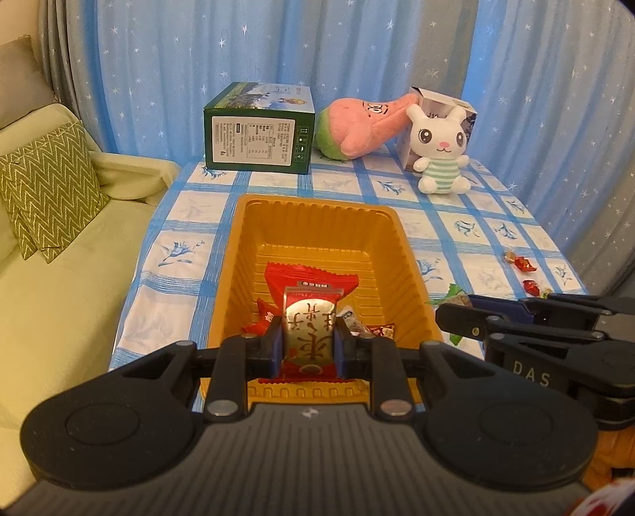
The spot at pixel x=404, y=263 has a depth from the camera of 33.8 centimeters.
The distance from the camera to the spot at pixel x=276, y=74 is 77.0 centimeters.
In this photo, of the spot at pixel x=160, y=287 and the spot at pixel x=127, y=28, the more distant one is the spot at pixel x=127, y=28.
